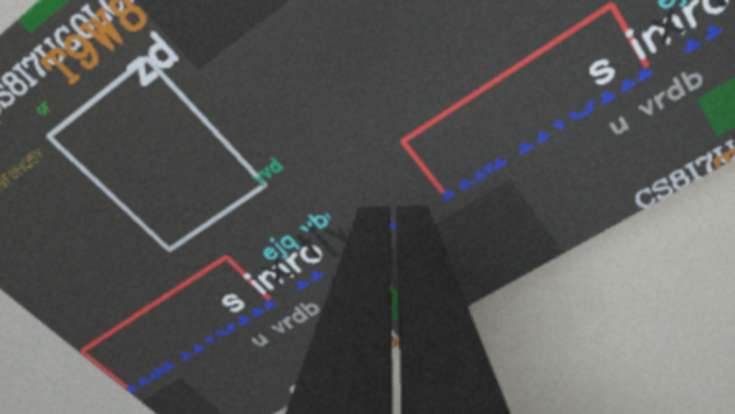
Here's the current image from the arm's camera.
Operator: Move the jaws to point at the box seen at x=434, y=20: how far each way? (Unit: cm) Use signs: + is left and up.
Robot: [-1.0, +3.0]
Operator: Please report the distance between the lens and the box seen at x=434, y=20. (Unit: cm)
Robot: 14.1
